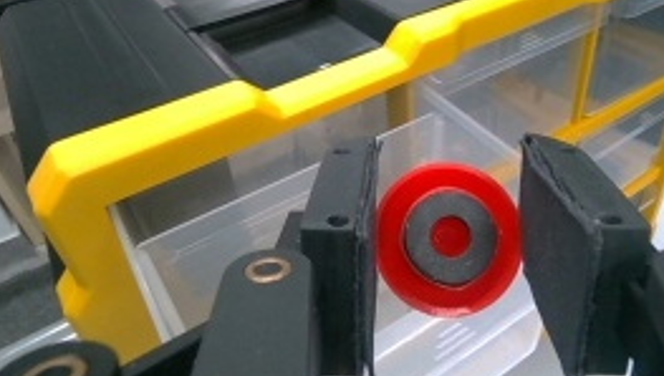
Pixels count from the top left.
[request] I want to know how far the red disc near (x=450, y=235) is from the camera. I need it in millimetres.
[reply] 89
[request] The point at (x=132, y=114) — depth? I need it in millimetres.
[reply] 179
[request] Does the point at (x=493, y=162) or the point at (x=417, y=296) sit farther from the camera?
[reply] point at (x=493, y=162)
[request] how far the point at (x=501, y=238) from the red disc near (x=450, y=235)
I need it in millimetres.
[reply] 8
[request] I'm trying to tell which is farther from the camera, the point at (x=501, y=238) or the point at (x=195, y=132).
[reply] point at (x=195, y=132)
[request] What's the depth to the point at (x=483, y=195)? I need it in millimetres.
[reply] 89
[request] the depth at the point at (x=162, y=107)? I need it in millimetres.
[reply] 181
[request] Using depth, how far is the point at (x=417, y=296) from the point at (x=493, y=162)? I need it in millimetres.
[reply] 111
